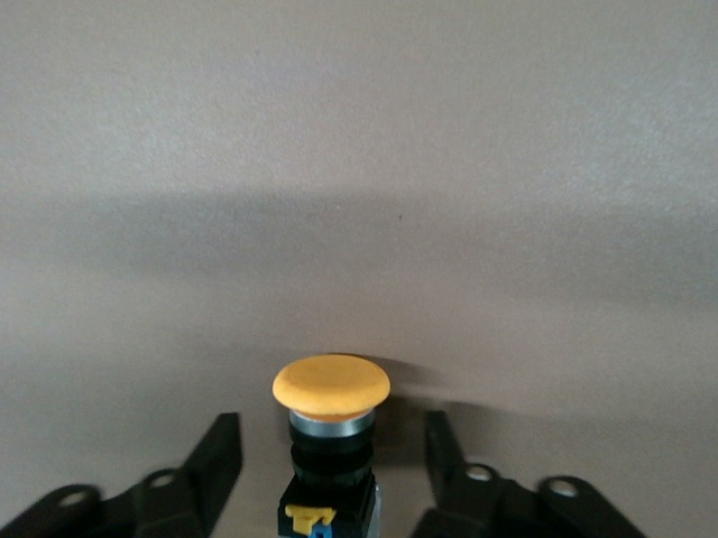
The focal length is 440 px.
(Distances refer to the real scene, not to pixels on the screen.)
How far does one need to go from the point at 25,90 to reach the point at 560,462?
0.244m

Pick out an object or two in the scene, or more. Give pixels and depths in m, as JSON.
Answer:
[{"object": "button", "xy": [331, 386], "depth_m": 0.140}]

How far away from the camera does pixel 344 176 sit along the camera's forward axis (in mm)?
150

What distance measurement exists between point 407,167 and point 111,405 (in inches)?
6.19

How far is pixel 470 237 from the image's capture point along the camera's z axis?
14.6 centimetres

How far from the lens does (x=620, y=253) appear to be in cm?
13.7

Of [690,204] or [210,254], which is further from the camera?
[210,254]

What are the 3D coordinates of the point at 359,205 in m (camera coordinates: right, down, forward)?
(-0.001, -0.023, 0.151)

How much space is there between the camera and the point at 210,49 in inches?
5.93

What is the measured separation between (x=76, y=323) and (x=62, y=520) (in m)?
0.104

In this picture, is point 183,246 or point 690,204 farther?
point 183,246

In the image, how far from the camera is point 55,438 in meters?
0.192

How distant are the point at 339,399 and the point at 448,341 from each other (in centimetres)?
4.4

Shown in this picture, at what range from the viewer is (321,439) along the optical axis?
13.8 centimetres

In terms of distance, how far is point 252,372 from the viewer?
16.7 centimetres

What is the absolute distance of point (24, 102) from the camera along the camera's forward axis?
6.61 inches

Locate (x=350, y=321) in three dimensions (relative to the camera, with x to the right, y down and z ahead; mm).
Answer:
(-4, 18, 159)

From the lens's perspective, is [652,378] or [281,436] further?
[281,436]
